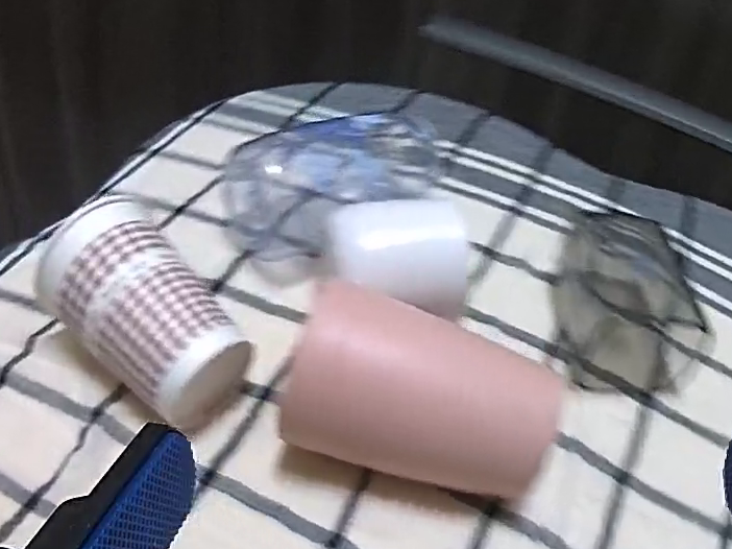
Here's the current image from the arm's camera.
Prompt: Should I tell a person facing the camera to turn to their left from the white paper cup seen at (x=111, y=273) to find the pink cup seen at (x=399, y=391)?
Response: yes

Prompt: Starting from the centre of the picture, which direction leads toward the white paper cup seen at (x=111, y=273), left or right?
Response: left

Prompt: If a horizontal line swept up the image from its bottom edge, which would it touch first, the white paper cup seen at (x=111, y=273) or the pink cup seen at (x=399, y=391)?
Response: the pink cup

